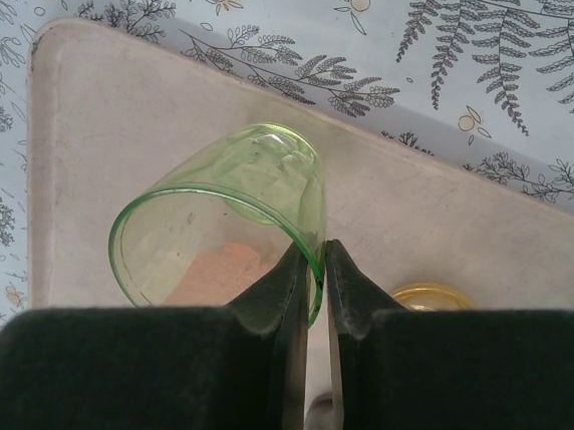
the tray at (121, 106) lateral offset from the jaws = 10.9 cm to the left
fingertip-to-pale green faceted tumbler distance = 5.2 cm
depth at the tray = 21.6 cm
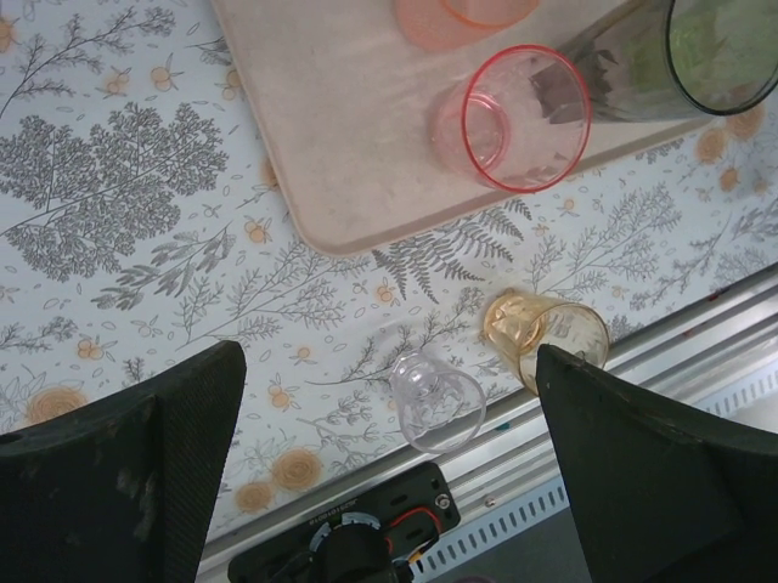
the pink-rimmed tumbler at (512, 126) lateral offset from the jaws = 9.4 cm to the right
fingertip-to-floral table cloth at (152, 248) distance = 25.2 cm
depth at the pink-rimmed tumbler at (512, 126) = 36.5 cm
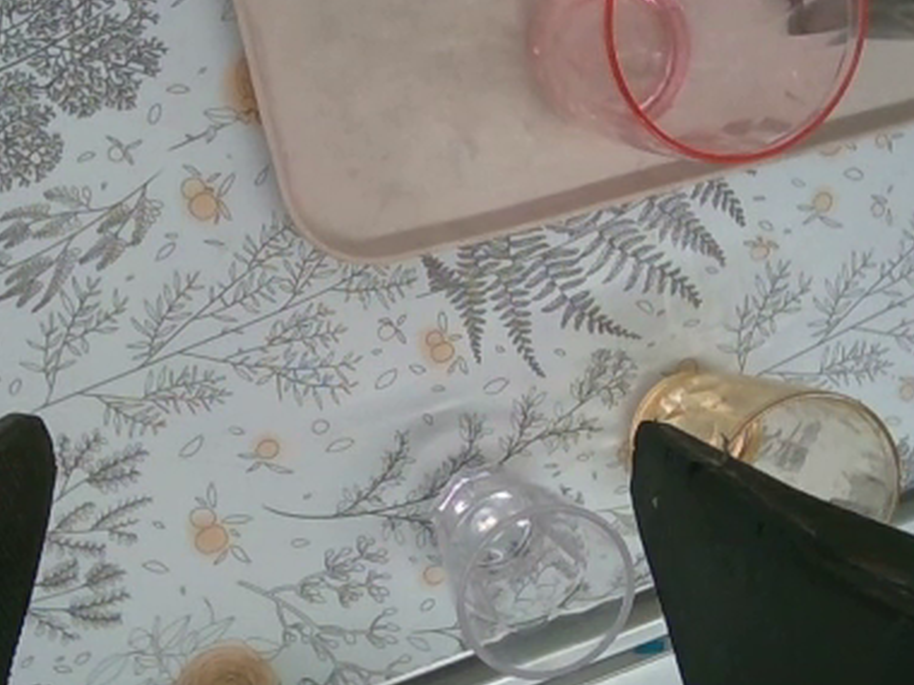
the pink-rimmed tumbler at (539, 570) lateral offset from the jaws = 8.5 cm to the right
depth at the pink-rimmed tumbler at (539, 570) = 39.2 cm
